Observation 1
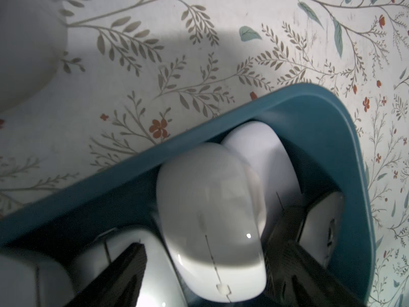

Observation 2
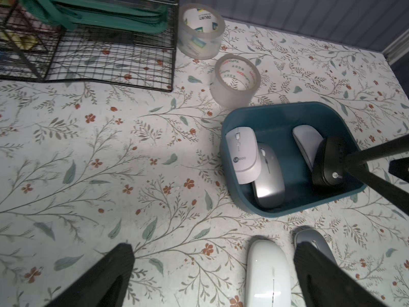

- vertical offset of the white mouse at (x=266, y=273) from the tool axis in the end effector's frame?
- Roughly 14.9 centimeters down.
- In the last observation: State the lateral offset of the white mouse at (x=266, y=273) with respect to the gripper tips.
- Roughly 7.3 centimeters to the right for the white mouse at (x=266, y=273).
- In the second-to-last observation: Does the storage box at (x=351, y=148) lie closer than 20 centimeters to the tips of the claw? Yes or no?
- yes
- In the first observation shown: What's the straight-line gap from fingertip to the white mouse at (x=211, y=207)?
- The gap is 2.3 centimeters.
